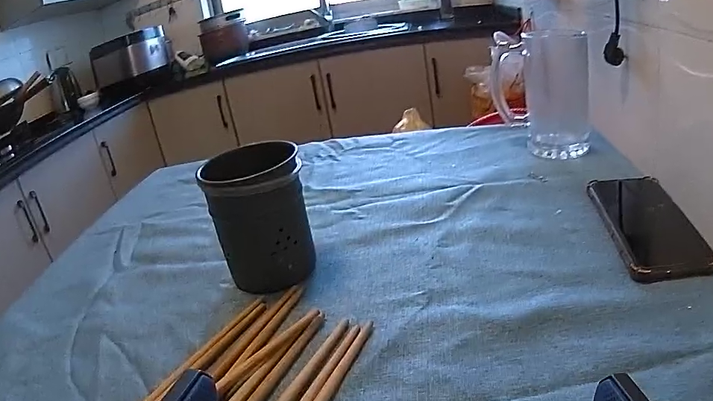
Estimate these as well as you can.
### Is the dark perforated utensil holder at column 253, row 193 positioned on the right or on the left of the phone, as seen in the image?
left

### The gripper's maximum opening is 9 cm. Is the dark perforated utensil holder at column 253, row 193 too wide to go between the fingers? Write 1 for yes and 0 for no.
0

